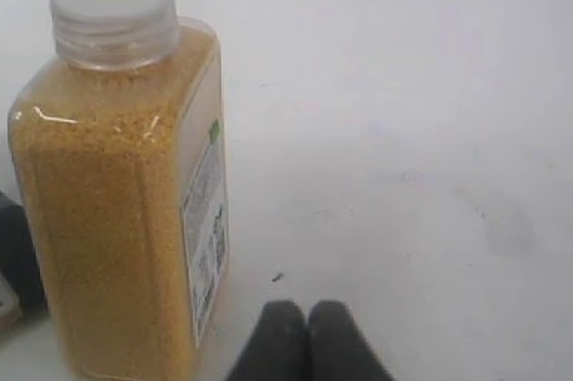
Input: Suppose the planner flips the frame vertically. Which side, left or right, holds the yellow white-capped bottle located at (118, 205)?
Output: left
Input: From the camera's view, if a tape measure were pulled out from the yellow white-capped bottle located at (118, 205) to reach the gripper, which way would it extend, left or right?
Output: right
